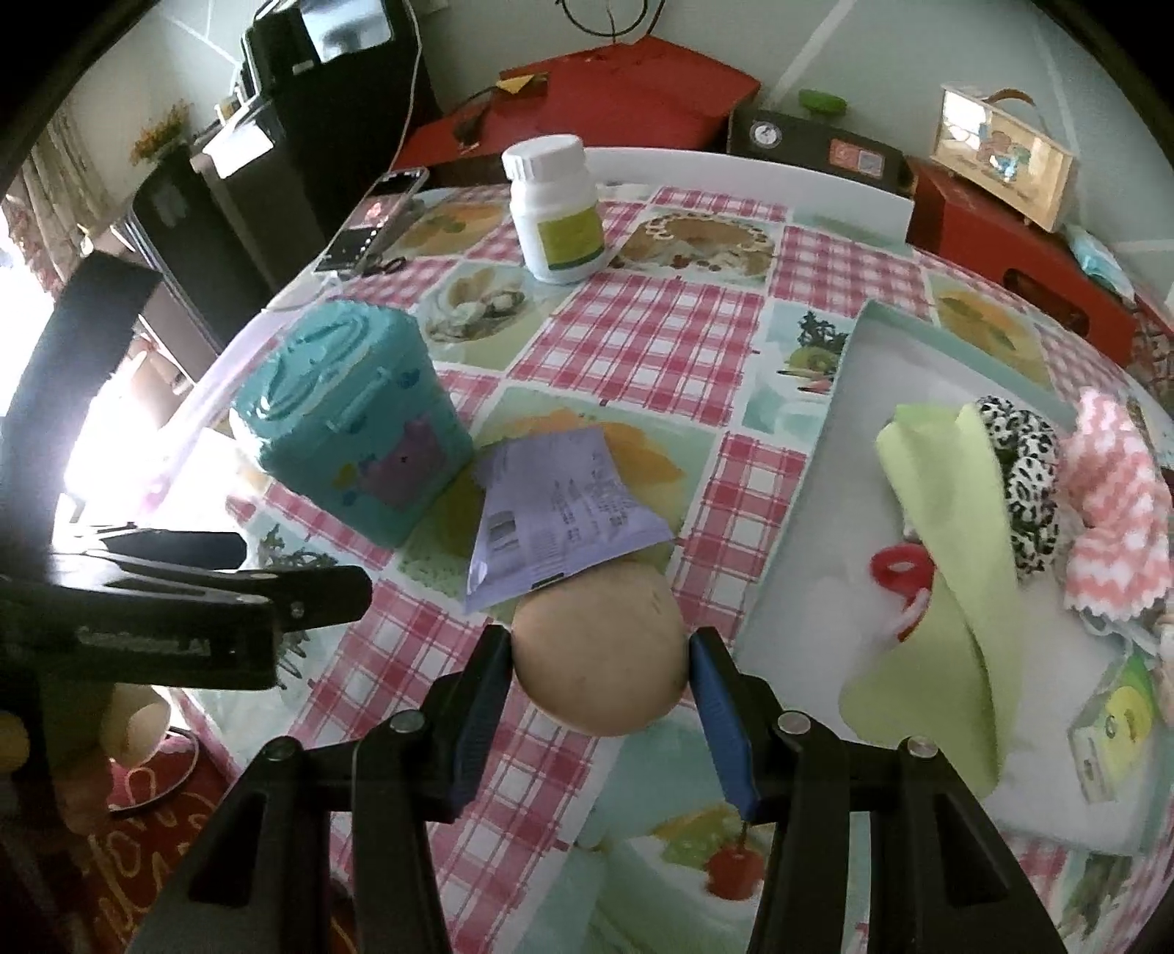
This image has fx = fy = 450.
Width of the beige soft ball @ (601, 641) please.
A: 2.3cm
B: 4.6cm
C: 1.1cm
B
How far does the camera sit from the green cloth @ (952, 684)?
A: 110.2cm
B: 51.1cm
C: 11.0cm
D: 23.7cm
C
Out of the white pill bottle and the beige soft ball @ (601, 641), which one is the farther away?
A: the beige soft ball
B: the white pill bottle
B
Estimate how far the white pill bottle @ (556, 197) lies from the green cloth @ (952, 684) in the physical scene.
A: 31.7cm
B: 66.0cm
C: 15.2cm
A
